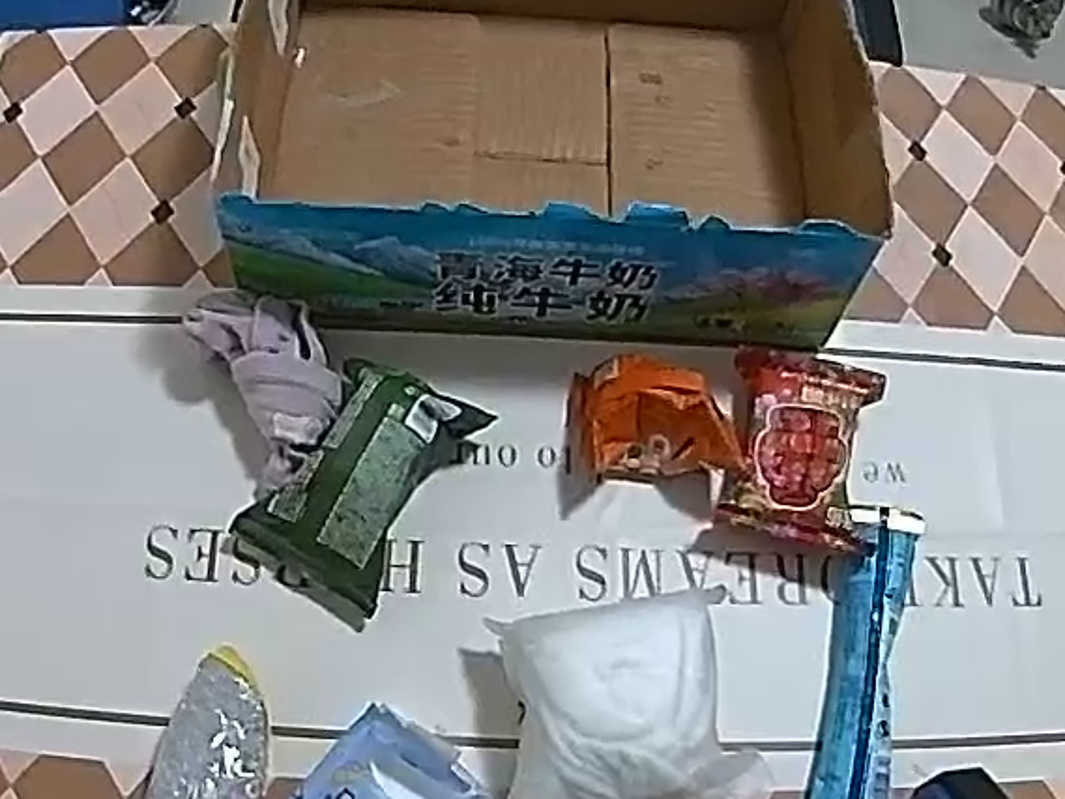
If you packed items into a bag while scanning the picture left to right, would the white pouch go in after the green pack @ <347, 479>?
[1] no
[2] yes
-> [2]
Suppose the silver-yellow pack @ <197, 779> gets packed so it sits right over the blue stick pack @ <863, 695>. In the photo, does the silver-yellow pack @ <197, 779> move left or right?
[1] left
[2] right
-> [2]
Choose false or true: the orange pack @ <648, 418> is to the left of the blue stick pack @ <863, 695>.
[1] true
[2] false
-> [1]
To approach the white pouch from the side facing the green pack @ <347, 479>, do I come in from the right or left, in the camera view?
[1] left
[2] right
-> [1]
